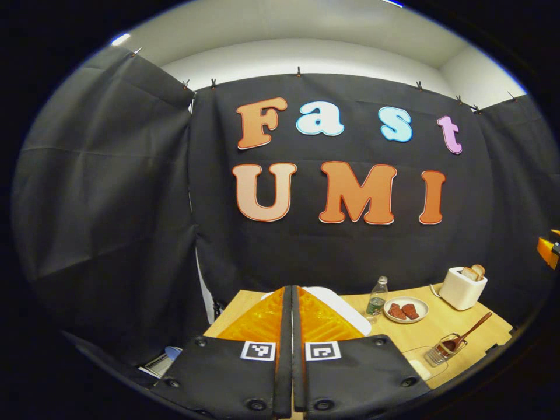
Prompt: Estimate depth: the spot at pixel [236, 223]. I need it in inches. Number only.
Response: 37.3

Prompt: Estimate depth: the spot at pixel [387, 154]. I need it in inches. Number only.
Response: 29.2

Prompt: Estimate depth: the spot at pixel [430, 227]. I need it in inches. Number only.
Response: 28.4

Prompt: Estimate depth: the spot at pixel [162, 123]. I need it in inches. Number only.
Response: 27.5

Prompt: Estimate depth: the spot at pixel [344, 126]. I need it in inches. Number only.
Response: 30.5

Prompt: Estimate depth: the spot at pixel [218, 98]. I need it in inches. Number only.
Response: 34.5

